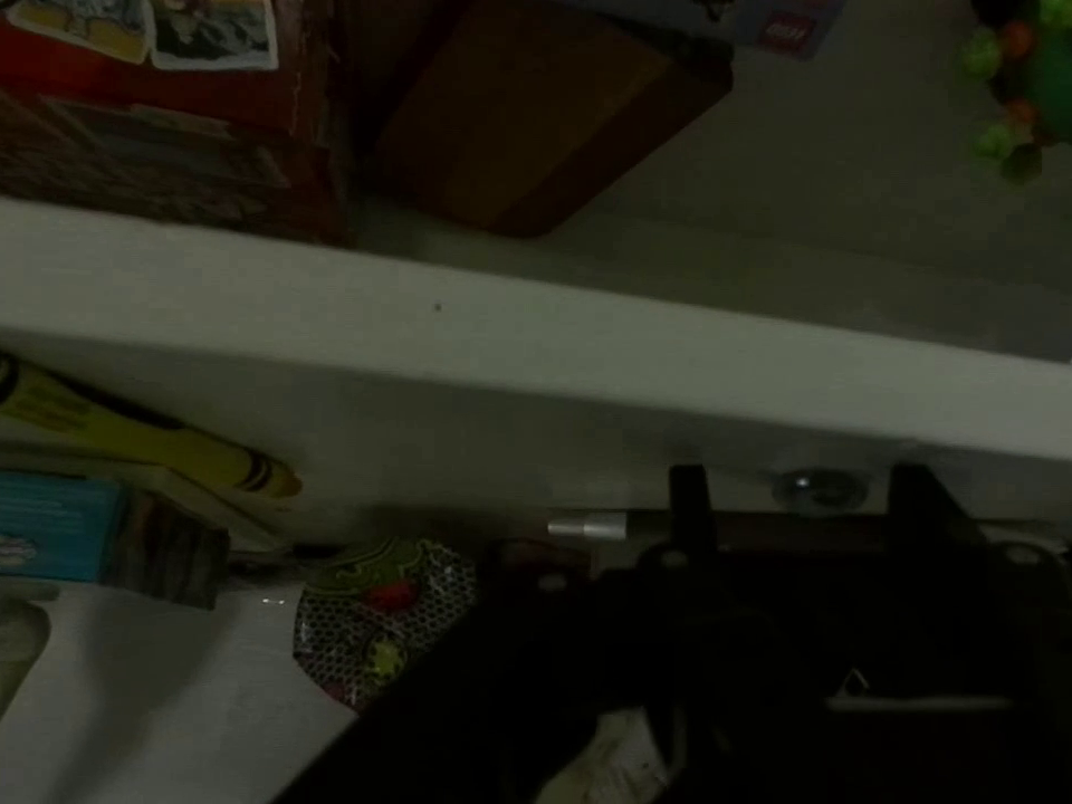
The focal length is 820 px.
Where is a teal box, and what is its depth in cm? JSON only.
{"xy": [20, 523], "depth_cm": 17.2}
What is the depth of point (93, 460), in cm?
19.6
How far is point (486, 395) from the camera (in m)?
0.14
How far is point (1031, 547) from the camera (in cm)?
12.9
